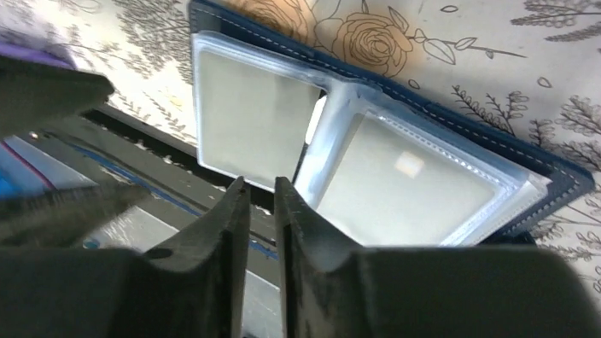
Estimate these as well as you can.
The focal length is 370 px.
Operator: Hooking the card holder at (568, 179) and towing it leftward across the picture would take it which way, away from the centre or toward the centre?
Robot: Toward the centre
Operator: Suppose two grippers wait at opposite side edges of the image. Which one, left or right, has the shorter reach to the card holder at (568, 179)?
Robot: Right
